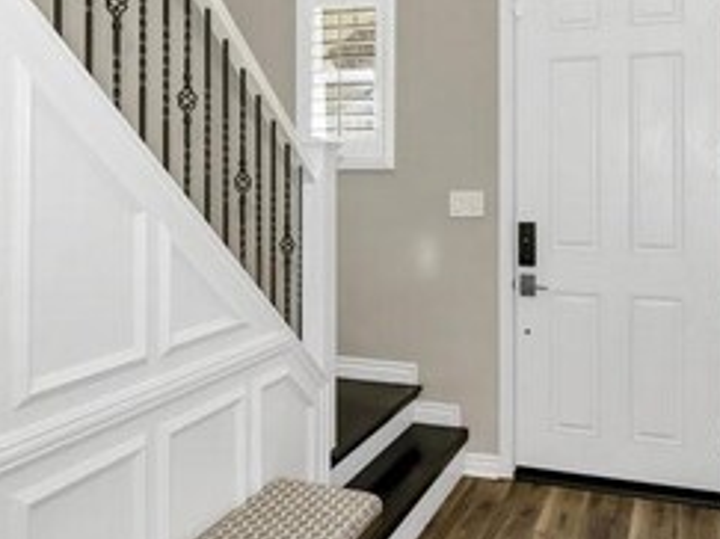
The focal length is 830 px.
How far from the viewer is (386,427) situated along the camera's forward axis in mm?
3499

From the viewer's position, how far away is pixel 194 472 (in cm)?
227

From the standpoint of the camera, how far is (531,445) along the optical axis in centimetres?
367

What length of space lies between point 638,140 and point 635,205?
0.88 feet

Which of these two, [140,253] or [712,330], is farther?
[712,330]

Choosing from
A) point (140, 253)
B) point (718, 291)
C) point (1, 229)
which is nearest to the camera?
point (1, 229)

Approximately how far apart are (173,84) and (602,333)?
2.14 m

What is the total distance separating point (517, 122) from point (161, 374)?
6.67 ft

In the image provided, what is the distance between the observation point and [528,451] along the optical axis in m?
3.68

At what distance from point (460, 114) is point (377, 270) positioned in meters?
0.82

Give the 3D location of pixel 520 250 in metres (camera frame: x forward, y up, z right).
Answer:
(3.59, 0.10, 0.69)

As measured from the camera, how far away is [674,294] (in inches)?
133

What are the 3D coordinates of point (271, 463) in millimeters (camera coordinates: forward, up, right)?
(2620, -565, -266)

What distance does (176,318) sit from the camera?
2.16 m

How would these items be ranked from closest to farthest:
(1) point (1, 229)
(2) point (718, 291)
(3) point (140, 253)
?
1. (1) point (1, 229)
2. (3) point (140, 253)
3. (2) point (718, 291)

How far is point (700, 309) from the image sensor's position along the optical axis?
3.35m

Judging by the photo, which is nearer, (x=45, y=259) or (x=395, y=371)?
(x=45, y=259)

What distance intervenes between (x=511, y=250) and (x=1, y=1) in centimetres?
249

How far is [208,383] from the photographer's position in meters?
2.28

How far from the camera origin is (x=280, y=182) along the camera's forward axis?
2750 millimetres

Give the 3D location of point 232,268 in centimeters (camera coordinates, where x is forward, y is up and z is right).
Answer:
(236, 2, -36)

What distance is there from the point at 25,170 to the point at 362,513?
4.39 feet

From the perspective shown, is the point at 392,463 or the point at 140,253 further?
the point at 392,463
